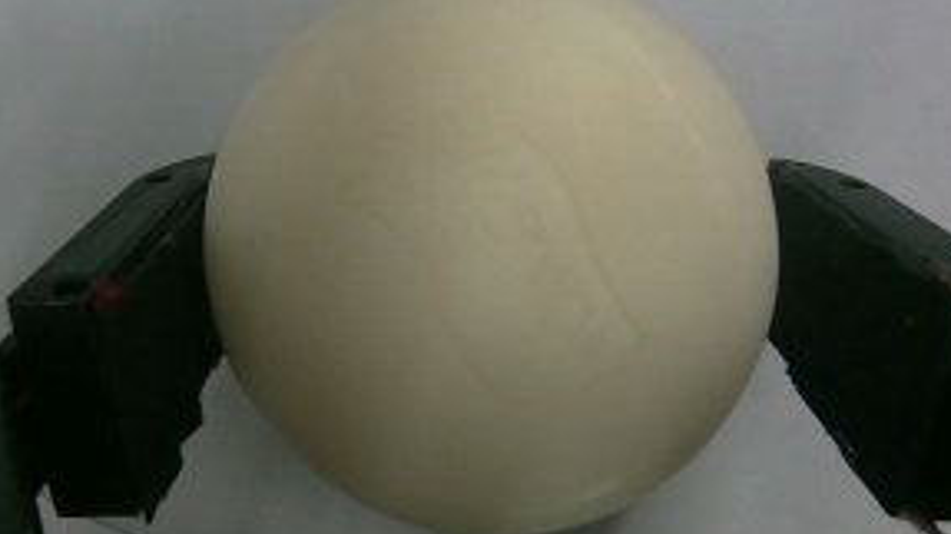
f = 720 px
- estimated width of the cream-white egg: 56 millimeters
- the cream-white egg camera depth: 67 millimeters
